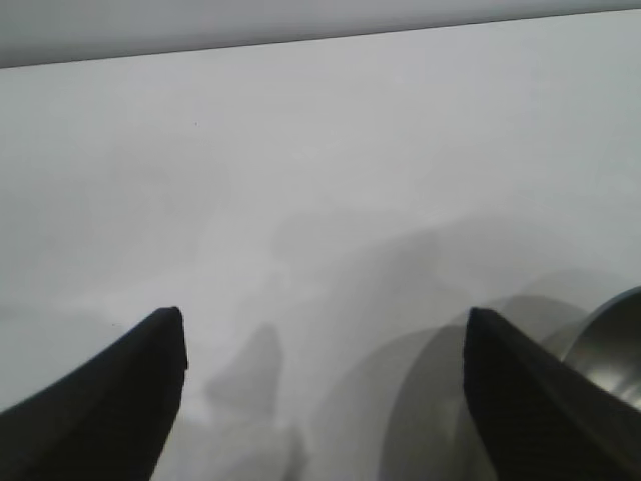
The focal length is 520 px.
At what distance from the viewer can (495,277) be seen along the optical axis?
0.306 metres

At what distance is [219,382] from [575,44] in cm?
36.2

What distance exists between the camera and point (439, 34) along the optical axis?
1.168ft

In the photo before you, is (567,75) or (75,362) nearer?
(75,362)

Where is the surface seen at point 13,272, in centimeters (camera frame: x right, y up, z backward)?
(-13.0, -1.9, -21.6)

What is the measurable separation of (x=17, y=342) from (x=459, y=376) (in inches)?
8.19

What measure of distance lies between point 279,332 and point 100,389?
168 mm

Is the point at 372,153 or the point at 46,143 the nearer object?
the point at 46,143

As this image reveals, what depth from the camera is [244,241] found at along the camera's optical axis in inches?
10.14

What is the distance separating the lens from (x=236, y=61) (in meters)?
0.290

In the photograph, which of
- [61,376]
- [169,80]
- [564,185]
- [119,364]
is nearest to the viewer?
[119,364]

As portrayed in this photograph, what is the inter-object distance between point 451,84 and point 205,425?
0.835 ft

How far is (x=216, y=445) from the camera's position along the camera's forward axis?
22.4 centimetres

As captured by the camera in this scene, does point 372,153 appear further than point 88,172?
Yes

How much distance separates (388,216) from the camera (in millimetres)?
293

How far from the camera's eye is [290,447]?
0.236 metres

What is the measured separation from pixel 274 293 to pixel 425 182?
0.117 meters

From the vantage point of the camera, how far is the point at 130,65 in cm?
26.6

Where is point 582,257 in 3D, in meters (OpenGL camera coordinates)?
(0.164, -0.020, -0.334)

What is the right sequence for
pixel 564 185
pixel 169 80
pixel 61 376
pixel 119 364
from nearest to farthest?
1. pixel 119 364
2. pixel 61 376
3. pixel 169 80
4. pixel 564 185

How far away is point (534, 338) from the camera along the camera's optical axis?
0.992 feet

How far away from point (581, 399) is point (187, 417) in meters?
0.180

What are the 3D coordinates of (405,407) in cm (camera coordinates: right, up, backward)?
(3.9, -9.1, -26.2)
